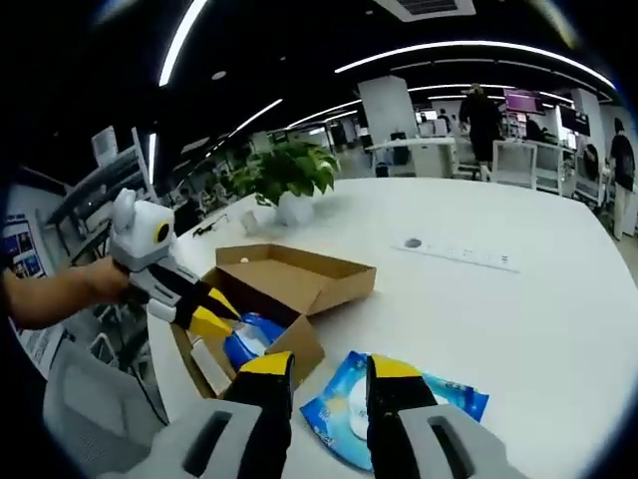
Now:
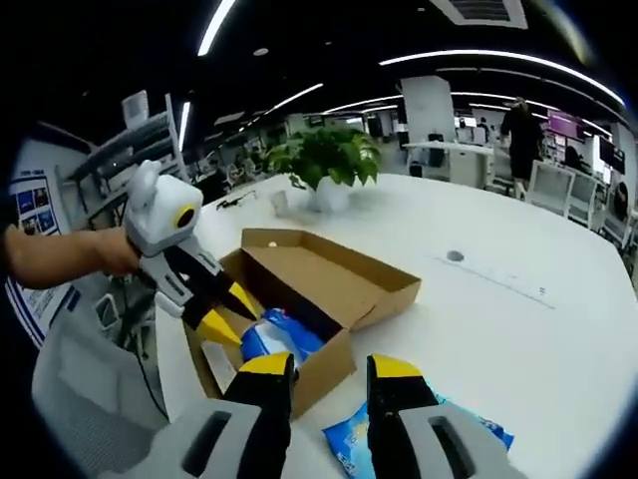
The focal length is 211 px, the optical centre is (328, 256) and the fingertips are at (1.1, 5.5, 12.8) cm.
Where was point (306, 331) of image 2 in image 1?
[276, 326]
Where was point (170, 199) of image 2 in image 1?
[148, 217]
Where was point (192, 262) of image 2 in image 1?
[173, 276]
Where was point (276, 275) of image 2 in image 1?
[250, 285]
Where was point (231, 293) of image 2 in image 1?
[211, 297]
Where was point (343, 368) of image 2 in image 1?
[314, 356]
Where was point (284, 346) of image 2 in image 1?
[259, 342]
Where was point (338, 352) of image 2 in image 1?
[302, 338]
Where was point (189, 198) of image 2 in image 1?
[164, 215]
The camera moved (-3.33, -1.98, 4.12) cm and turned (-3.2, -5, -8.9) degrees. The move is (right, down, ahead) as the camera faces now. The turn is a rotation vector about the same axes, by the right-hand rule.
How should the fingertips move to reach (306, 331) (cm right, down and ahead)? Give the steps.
Same point in image 1: (276, 326)
Lens distortion: small
Corrected for the turn = (276, 326) rotated by (3.2, 5, 8.9) degrees = (287, 305)
Parallax in y = 305 - 331 = -26 px
Pixels from centre = 305 - 256 = 49 px
Depth = (focal length * move down - pixels from centre * move ahead) / parallax = (211 * (-1.98) - 49 * 4.12) / (-26) = (-417.78 - 201.88) / (-26) = -619.66 / (-26) = 23.8 cm
Right of the camera ~ -2.6 cm
Down from the camera ~ 8.9 cm
Offset = (right, down, depth) - fingertips = (-2.6, 8.9, 23.8) - (1.1, 5.5, 12.8) = (-3.7, 3.4, 11.0) cm
Between the fingers? no
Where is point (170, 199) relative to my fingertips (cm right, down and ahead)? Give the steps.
Same point in image 1: (148, 217)
Lens distortion: too large to triangulate
Depth by eye ~ 14.3 cm
Right of the camera ~ -13.9 cm
Down from the camera ~ -5.1 cm
Offset = (right, down, depth) - fingertips = (-13.9, -5.1, 14.3) - (1.1, 5.5, 12.8) = (-15.0, -10.6, 1.5) cm
Between the fingers? no
